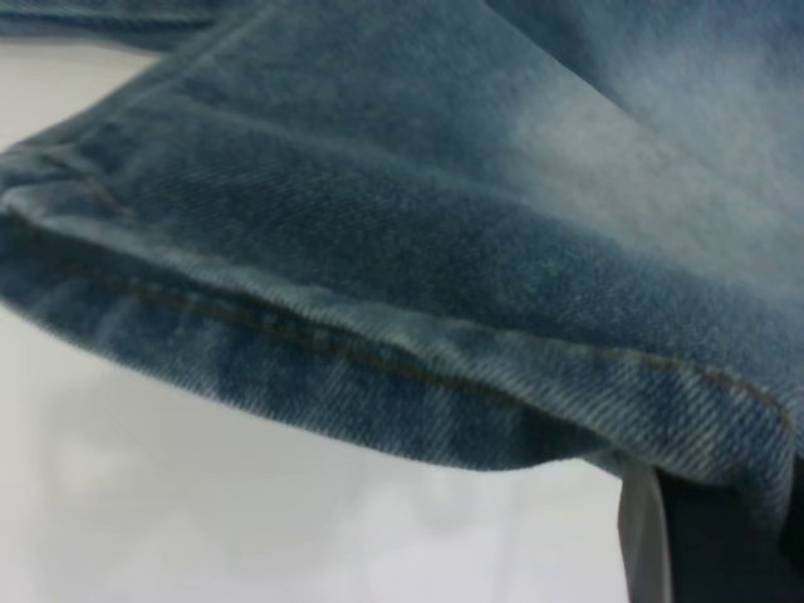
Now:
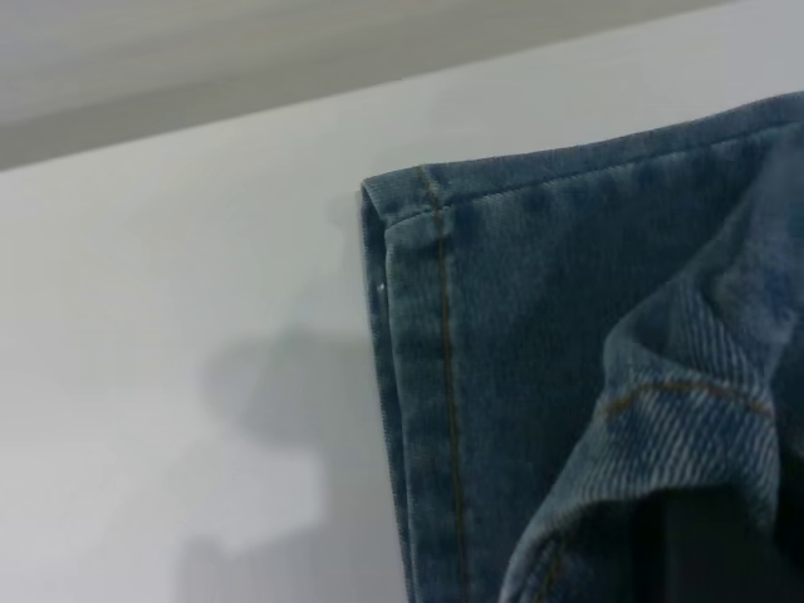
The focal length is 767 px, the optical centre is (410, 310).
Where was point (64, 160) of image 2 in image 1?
out of view
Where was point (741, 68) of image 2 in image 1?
out of view
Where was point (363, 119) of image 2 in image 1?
out of view
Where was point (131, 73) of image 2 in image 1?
out of view
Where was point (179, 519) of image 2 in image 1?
out of view
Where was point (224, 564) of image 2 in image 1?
out of view
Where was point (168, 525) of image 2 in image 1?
out of view
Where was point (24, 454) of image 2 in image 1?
out of view
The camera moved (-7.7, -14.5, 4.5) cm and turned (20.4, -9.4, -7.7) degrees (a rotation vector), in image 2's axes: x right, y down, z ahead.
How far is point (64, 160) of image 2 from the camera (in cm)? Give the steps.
Match in image 1: out of view, so can't triangulate
Estimated depth ≈ 23.8 cm
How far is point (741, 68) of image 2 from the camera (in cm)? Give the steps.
Match in image 1: out of view, so can't triangulate
Estimated depth ≈ 26.1 cm
